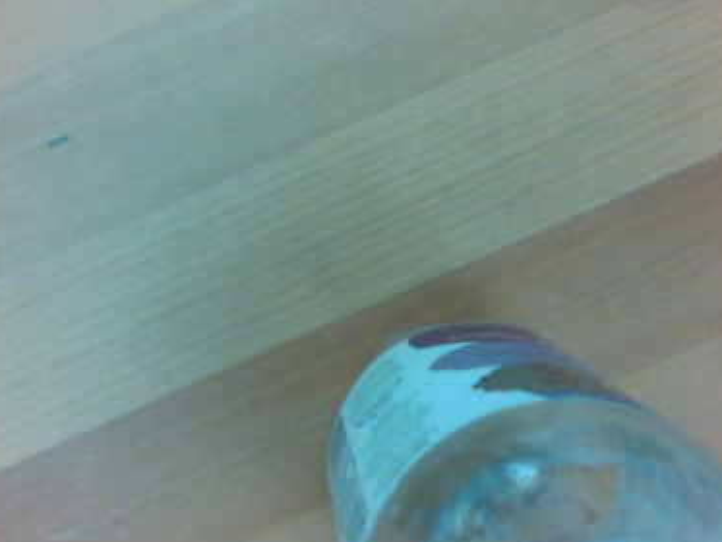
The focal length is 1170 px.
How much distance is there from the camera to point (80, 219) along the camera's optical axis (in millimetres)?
287

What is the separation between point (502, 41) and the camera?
0.293m

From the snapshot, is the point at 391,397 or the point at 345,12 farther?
the point at 345,12

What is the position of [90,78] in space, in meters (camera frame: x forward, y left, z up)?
(0.285, 0.067, 0.047)

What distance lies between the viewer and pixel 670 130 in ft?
0.977

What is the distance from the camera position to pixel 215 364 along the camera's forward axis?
0.961 ft

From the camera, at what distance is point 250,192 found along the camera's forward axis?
11.44 inches

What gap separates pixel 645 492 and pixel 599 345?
0.141m

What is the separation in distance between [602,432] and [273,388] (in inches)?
5.35

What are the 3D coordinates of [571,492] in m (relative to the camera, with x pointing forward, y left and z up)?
(0.162, -0.028, -0.030)

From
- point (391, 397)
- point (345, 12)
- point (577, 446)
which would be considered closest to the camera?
point (577, 446)

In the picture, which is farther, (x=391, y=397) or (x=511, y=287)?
(x=511, y=287)

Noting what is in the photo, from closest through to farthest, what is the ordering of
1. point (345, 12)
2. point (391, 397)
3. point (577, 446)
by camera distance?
point (577, 446) < point (391, 397) < point (345, 12)

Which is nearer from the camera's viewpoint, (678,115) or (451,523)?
(451,523)

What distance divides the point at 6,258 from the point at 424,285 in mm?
104

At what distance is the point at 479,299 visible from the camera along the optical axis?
29.7 centimetres

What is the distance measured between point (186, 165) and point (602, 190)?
0.105m

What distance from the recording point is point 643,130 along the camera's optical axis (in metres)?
0.297

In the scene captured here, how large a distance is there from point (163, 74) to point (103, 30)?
1.8 centimetres

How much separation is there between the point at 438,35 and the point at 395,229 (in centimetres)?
5.0

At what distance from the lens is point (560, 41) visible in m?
0.294

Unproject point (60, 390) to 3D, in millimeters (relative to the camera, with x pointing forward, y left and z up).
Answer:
(290, 74, -29)

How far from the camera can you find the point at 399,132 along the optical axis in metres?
0.293
